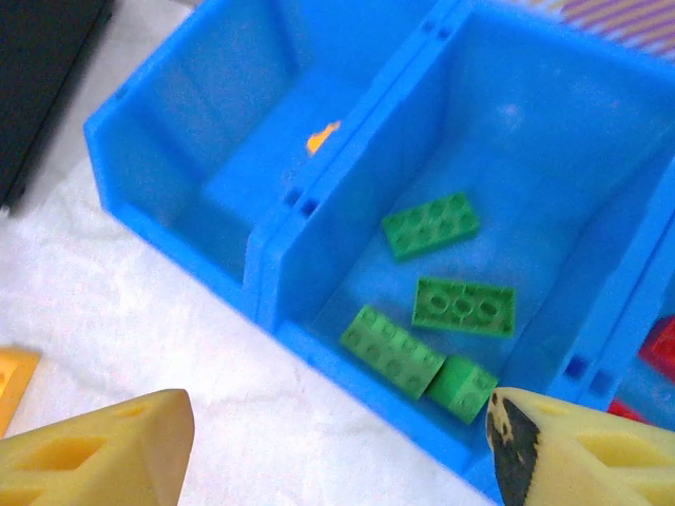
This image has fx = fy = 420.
<question>If this image were projected onto a see-through screen, is the green lego located at <446, 305> on the right or left for viewers behind the screen?
(a) left
(b) right</question>
<answer>(a)</answer>
<question>Would the green lego located at <446, 305> be cut away before the middle if you cropped the photo bit by bit from its left side?
(a) no
(b) yes</question>
<answer>(a)</answer>
<question>If this photo were printed across a two-page spread, which page would the blue container located at <500, 105> be on, left or right?
(a) left
(b) right</question>
<answer>(b)</answer>
